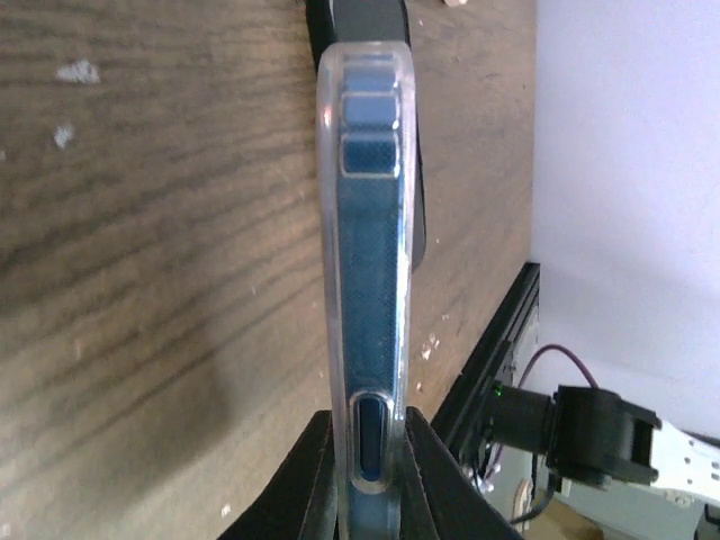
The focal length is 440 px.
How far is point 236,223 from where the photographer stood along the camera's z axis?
161 mm

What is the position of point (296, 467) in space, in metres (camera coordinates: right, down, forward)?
(-0.010, 0.029, 0.066)

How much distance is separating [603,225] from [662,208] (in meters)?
0.074

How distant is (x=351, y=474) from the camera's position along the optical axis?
0.223 feet

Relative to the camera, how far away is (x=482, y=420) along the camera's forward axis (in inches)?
17.53

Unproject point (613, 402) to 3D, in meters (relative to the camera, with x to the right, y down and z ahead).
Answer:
(0.233, 0.120, 0.409)

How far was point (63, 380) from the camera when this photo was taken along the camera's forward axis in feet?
0.378

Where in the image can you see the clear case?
(331, 249)

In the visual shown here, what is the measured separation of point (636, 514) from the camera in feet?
9.631

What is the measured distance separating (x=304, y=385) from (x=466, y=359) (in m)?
0.257

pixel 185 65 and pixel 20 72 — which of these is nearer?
pixel 20 72

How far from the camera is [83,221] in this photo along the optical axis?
0.116 m

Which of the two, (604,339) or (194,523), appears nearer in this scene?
(194,523)

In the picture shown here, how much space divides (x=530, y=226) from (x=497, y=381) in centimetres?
25.6

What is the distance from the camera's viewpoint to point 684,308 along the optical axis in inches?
24.81

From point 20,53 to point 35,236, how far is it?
1.66 inches

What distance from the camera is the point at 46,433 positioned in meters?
0.113

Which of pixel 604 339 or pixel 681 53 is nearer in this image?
pixel 681 53
